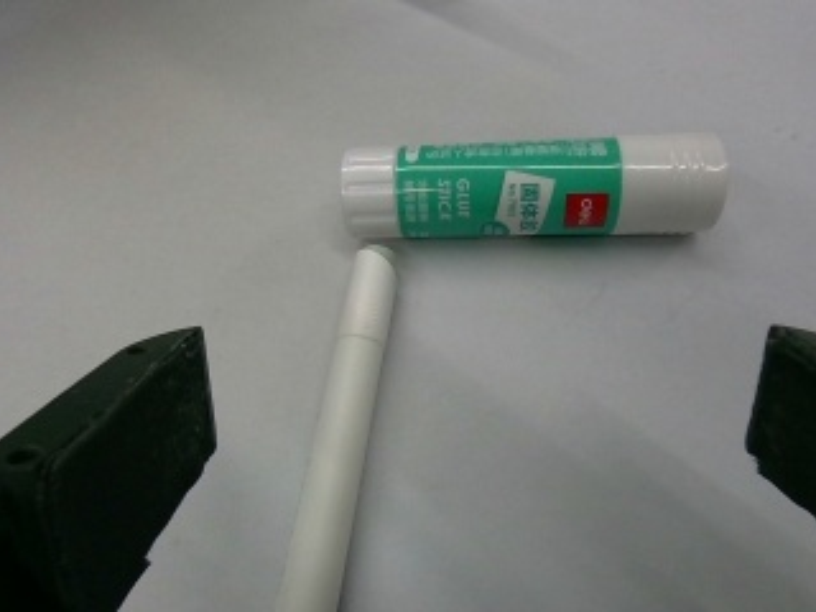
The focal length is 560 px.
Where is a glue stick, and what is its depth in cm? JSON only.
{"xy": [626, 184], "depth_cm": 13.7}
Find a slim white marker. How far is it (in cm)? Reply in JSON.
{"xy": [327, 478], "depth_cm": 12.1}
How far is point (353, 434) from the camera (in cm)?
12.7
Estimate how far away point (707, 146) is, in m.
0.14
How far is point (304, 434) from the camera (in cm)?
13.7
